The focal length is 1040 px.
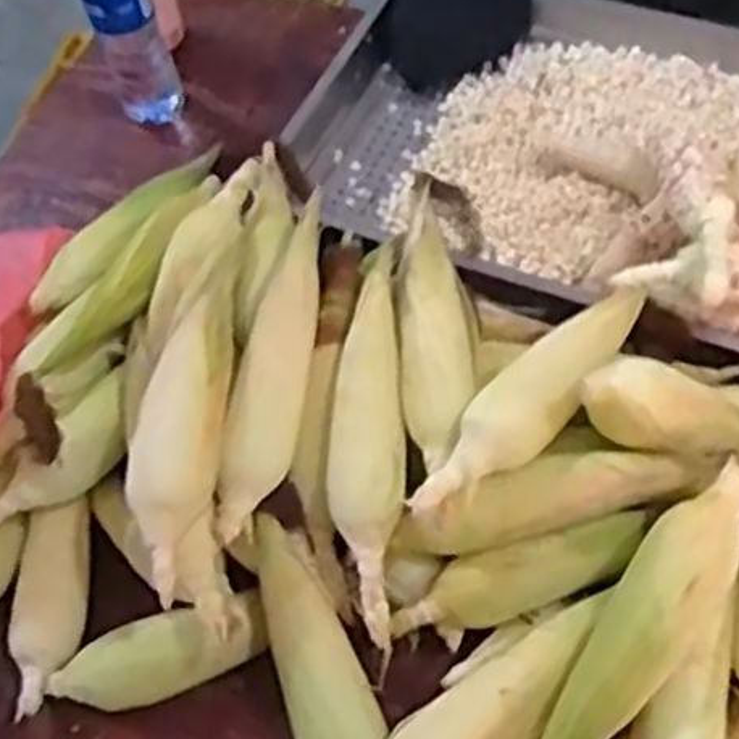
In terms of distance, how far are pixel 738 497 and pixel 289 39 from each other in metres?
0.79

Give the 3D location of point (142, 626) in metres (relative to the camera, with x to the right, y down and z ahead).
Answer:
(-0.161, 0.183, 0.757)

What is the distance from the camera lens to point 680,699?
2.096ft

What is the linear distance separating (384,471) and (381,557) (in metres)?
0.06

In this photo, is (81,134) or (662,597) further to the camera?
(81,134)

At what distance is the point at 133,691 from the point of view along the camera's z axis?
2.499ft

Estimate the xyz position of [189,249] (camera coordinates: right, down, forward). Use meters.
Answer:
(-0.138, -0.093, 0.805)

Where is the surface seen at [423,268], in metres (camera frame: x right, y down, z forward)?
(0.041, -0.077, 0.785)

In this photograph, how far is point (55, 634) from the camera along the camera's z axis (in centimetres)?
77.2

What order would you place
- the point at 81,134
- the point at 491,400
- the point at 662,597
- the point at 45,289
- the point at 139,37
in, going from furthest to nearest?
1. the point at 81,134
2. the point at 139,37
3. the point at 45,289
4. the point at 491,400
5. the point at 662,597

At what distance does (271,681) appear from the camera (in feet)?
2.51

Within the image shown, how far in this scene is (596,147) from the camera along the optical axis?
100.9 cm

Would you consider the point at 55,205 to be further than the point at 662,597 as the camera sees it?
Yes

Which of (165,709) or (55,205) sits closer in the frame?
(165,709)

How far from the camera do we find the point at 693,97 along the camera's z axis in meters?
1.03

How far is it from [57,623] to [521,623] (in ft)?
1.11

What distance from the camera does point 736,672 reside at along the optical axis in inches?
26.48

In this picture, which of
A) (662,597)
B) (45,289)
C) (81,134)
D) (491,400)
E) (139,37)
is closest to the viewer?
(662,597)

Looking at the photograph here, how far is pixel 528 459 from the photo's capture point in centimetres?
69.8

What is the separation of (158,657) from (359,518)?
177 millimetres

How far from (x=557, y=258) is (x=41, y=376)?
0.47 metres

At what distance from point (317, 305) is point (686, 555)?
32.7cm

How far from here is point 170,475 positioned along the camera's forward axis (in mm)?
703
